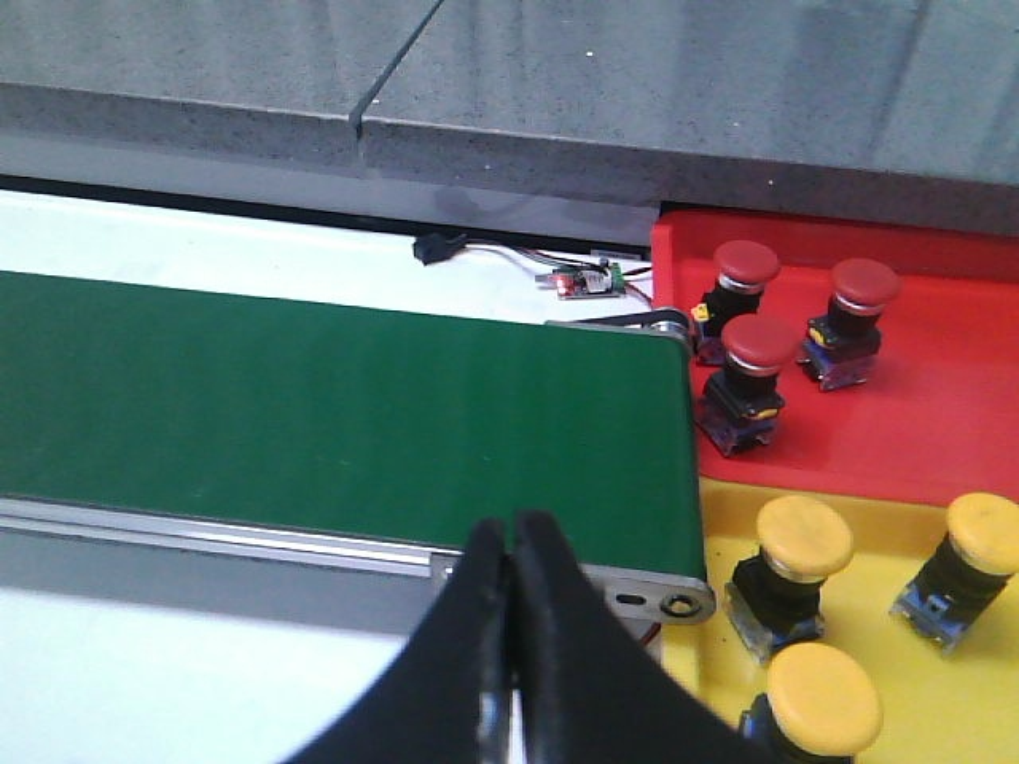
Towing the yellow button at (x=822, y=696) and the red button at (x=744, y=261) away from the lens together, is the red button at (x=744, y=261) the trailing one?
no
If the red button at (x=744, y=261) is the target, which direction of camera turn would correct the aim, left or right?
right
